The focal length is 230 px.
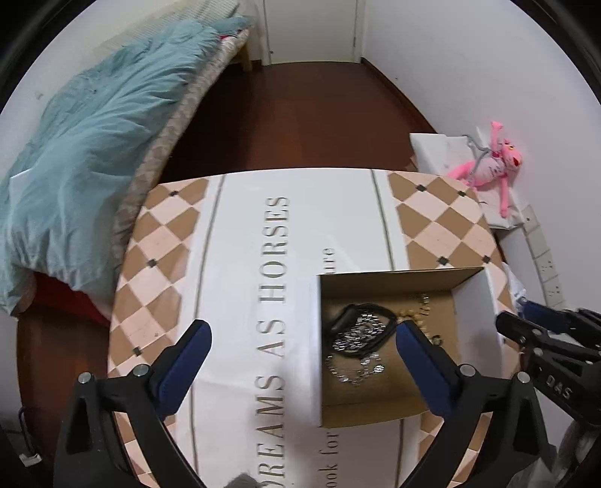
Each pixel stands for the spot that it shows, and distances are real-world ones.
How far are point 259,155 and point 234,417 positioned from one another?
1027 millimetres

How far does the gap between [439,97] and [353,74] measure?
0.989 metres

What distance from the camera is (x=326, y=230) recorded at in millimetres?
280

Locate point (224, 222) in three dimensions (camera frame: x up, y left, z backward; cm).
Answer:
(4.3, 10.2, -29.0)

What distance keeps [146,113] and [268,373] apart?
1.708 ft

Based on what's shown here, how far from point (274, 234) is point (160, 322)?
180 mm

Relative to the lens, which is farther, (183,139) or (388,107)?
(388,107)

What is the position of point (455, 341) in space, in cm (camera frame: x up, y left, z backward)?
(-10.0, -17.9, -21.2)

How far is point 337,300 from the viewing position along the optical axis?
0.781 ft

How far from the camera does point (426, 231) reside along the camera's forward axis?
0.277m

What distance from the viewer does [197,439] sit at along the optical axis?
17.3 cm

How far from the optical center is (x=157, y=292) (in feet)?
0.813

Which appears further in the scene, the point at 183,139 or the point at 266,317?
the point at 183,139

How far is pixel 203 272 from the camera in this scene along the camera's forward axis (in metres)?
0.260

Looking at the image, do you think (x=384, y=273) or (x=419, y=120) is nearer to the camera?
(x=384, y=273)

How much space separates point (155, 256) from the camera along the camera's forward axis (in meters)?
0.269

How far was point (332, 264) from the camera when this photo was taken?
10.26 inches

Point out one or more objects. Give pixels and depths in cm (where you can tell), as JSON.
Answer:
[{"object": "teal quilt", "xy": [94, 150]}, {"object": "box", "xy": [470, 300], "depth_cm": 19.9}, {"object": "watch", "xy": [361, 330], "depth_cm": 21.4}]
